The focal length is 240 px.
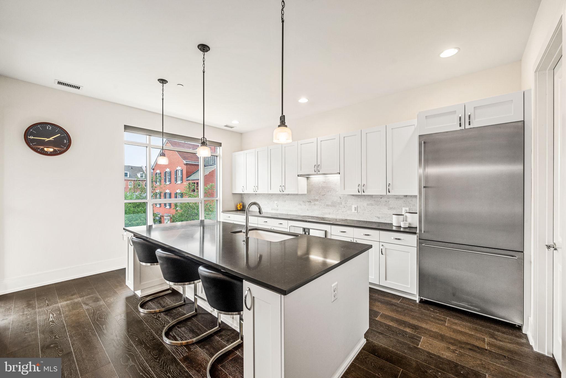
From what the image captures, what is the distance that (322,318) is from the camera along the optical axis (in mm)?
1507

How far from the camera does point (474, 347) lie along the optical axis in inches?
79.5

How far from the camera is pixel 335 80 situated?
3.21m

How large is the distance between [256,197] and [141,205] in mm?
2463

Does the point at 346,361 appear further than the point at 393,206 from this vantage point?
No

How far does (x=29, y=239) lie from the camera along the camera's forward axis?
11.0ft

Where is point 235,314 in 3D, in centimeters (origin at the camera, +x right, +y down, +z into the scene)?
(-32, 84, 159)

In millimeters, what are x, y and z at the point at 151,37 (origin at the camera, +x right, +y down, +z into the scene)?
(-1277, -1465, 2303)

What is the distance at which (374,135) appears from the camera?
11.5 ft

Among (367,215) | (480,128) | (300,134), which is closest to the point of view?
(480,128)

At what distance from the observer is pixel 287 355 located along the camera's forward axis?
1.25 meters

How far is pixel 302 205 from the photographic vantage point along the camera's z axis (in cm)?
489

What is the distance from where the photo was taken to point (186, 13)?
6.58 ft

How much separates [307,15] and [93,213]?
422 centimetres

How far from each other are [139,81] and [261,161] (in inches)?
104

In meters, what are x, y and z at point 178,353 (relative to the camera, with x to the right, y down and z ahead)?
(-0.86, 1.36, 1.97)

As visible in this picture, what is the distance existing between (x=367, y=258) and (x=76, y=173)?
4366mm

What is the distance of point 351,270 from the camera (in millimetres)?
1834

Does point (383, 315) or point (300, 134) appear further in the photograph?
point (300, 134)

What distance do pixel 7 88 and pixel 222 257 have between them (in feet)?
13.0

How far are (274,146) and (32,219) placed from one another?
3.95 meters

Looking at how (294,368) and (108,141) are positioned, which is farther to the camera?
(108,141)

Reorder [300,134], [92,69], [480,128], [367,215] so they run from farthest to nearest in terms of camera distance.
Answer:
[300,134]
[367,215]
[92,69]
[480,128]
